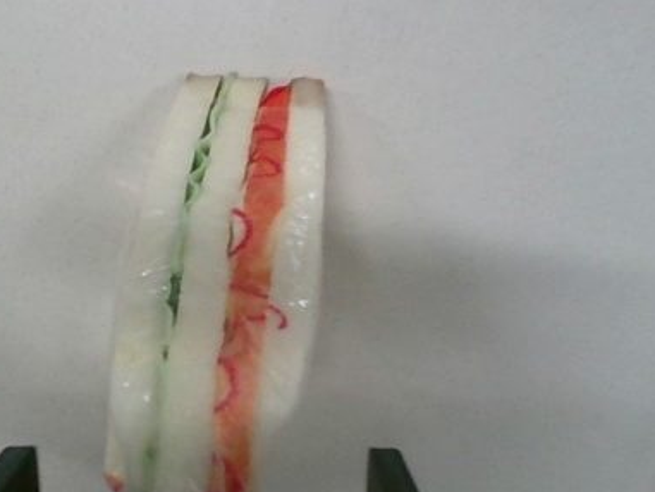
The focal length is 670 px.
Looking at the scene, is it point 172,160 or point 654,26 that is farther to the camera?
point 654,26

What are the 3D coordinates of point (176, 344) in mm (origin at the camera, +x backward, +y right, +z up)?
(-151, -35, -23)

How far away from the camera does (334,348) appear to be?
23.9cm

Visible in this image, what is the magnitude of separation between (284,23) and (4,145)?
0.102 metres

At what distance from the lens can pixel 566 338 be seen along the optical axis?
244 millimetres

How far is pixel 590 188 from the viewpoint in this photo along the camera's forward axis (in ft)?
0.763

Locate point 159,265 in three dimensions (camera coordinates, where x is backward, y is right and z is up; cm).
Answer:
(-16.0, -4.1, -0.5)

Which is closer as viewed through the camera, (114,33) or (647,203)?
(114,33)

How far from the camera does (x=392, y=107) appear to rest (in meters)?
0.222

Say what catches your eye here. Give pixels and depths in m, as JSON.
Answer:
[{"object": "tray", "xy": [528, 176], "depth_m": 0.230}]

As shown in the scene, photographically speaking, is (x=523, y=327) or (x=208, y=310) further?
(x=523, y=327)

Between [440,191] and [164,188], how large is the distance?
0.324 feet

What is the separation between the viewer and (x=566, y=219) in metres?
0.234

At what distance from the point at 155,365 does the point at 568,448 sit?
17.1cm

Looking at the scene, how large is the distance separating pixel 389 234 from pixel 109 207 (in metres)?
0.096

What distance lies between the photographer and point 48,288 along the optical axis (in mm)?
227

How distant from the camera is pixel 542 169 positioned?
0.754 ft

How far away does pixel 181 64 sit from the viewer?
0.214m
